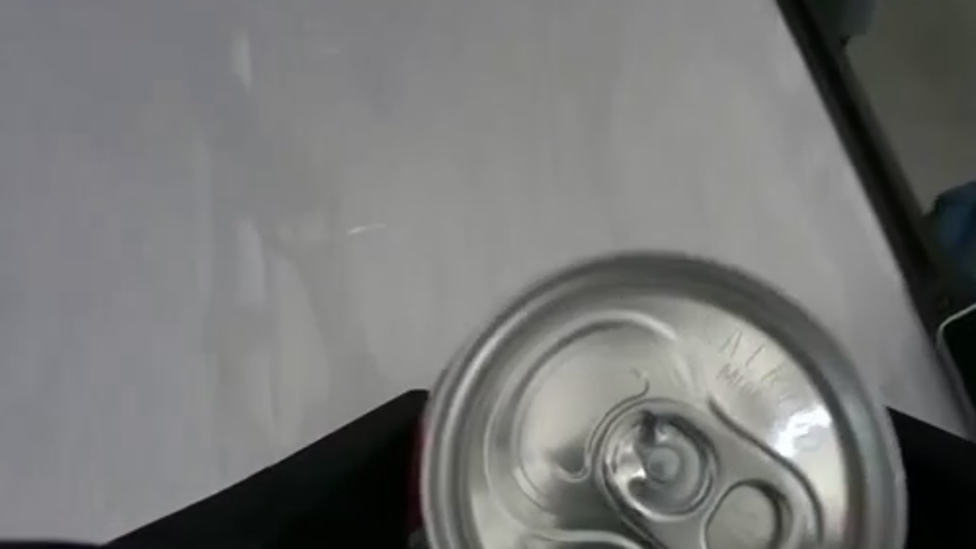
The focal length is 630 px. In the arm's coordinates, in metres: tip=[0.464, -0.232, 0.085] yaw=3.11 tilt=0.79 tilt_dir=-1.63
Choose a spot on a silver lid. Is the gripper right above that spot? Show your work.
Silver lid: pixel (658, 460)
Going straight down, the gripper lands at: (622, 415)
Offset right in the picture ~ -0.001 m
Offset up in the picture ~ -0.015 m
Picture right, in the arm's axes = (cos(yaw), sin(yaw)) = (cos(3.11), sin(3.11)) = (-1.000, 0.032)
Picture up, in the arm's axes = (-sin(yaw), cos(yaw)) = (-0.032, -1.000)
Move = offset right * picture right + offset up * picture up = -0.001 * (-1.000, 0.032) + (-0.015) * (-0.032, -1.000) = (0.001, 0.015) m
Goal = tip + move = (0.464, -0.232) + (0.001, 0.015) = (0.465, -0.217) m
Length of the move = sqrt(0.001**2 + 0.015**2) = 0.015 m
Lined up (within 0.02 m)? 0.015 < 0.02, so yes
